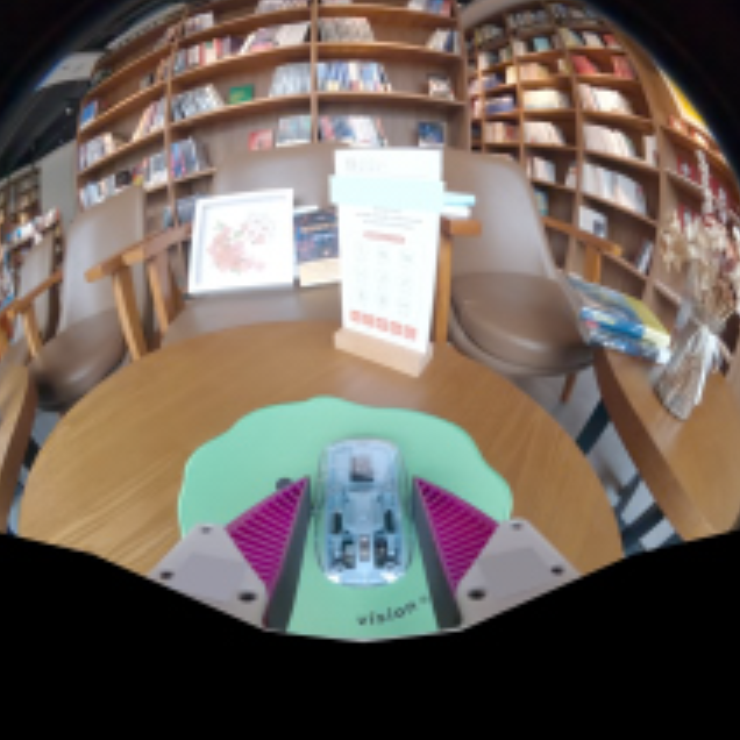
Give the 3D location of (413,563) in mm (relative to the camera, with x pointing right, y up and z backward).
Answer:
(28, -123, -164)

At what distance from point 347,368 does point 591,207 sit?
2596 millimetres

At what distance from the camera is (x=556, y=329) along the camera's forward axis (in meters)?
0.609

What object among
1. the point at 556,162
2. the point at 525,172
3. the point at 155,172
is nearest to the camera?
the point at 525,172

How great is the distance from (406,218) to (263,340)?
23.2cm

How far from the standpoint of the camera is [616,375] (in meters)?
0.316

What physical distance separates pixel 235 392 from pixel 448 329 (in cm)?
56.8

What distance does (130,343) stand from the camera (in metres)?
0.602

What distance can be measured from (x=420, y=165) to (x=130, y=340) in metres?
0.766

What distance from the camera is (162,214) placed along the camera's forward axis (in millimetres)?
1508

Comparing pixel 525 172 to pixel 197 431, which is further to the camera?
pixel 525 172

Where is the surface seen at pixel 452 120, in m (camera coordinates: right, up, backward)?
(0.544, 1.608, -1.413)

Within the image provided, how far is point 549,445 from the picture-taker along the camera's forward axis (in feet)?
0.784

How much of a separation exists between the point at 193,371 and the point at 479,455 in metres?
0.316

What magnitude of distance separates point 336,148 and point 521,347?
2.515 feet

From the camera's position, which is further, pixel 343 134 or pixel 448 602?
pixel 343 134

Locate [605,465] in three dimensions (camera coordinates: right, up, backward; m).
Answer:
(0.789, -0.324, -0.747)

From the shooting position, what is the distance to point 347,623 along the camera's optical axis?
131 mm

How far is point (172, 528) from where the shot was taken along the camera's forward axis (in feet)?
0.551

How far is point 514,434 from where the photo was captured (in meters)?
0.251

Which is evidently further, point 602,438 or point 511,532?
point 602,438

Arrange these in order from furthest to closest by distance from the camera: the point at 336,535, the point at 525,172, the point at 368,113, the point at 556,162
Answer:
the point at 556,162 → the point at 368,113 → the point at 525,172 → the point at 336,535

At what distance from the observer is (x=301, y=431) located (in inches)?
9.97
